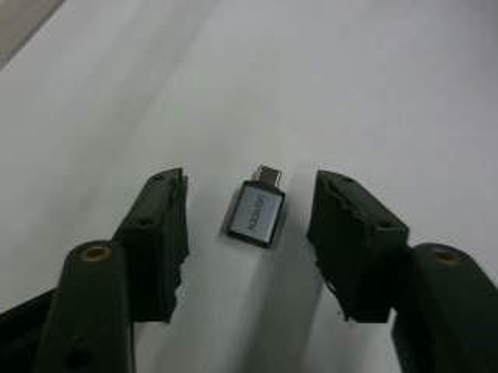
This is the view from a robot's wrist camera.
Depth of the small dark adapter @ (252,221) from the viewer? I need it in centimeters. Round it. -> ~10cm.
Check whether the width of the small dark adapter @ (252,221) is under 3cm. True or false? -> True.
